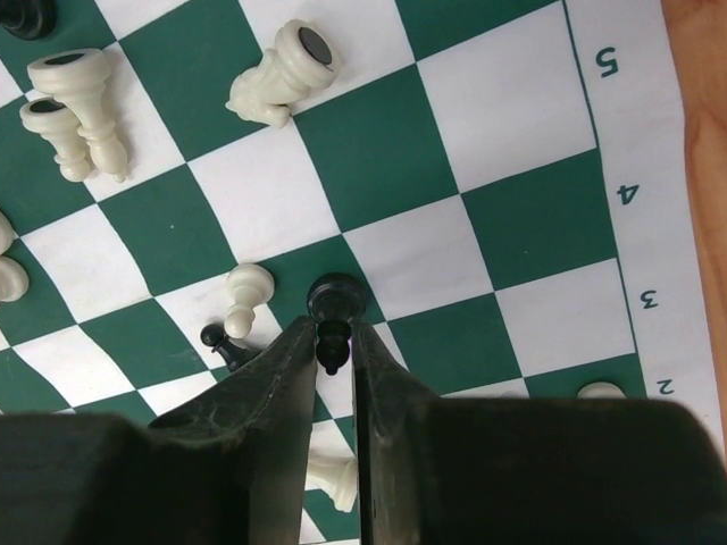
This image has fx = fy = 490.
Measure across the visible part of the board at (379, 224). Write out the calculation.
Actual size ≈ 21.6 cm
Edge pixels: (13, 224), (690, 224)
Apparent size = 690 - 13 = 677 px
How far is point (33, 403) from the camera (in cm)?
21.4
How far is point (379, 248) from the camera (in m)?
0.153
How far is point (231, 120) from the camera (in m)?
0.140
